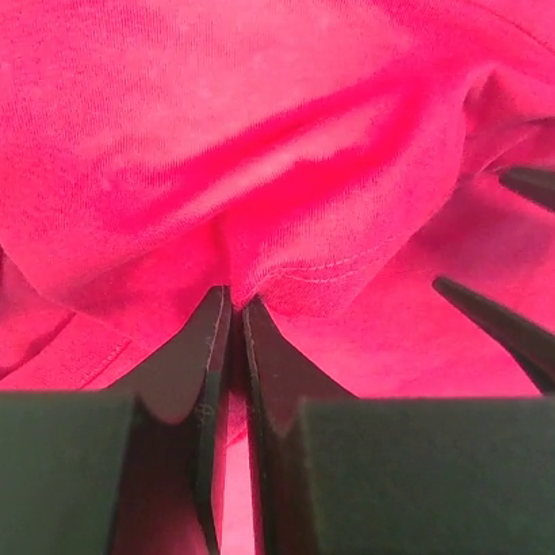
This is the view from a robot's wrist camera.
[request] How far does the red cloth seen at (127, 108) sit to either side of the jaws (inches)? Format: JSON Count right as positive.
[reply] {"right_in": -1.1}
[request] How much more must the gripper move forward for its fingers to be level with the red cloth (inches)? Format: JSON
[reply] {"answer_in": 1.2}
